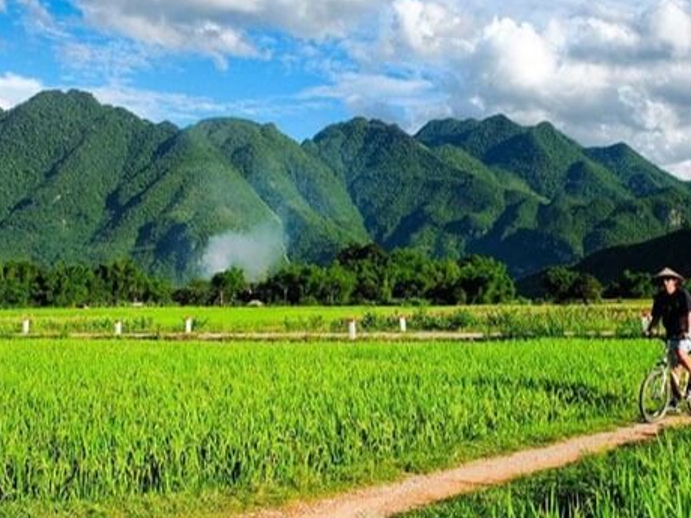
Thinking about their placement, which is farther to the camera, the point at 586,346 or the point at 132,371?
the point at 586,346

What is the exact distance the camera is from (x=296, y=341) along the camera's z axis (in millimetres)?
33745

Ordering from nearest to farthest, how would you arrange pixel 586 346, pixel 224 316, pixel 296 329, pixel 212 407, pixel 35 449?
pixel 35 449 < pixel 212 407 < pixel 586 346 < pixel 296 329 < pixel 224 316

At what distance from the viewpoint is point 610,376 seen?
16443 mm

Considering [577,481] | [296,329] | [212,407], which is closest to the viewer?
[577,481]

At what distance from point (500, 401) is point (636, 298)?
6644cm

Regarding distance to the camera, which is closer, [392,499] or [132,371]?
[392,499]

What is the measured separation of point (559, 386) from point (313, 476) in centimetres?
735

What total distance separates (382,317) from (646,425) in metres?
31.3

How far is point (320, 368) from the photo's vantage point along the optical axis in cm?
1831

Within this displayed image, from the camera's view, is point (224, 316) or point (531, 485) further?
point (224, 316)

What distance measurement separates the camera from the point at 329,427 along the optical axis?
1128cm

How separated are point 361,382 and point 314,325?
25.8 m

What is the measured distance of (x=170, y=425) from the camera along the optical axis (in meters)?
10.9

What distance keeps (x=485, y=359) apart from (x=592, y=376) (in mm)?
4561

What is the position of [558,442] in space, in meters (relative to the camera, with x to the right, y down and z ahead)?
(3.12, 2.69, 11.28)

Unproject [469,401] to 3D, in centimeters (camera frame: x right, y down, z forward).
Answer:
(212, 244, 1327)

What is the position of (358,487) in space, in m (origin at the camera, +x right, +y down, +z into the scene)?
(0.16, 2.67, 9.19)

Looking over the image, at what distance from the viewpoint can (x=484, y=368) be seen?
60.1 ft

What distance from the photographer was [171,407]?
12.3 meters

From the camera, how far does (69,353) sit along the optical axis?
24942 mm

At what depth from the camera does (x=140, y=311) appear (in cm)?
6745

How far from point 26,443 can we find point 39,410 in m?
2.29
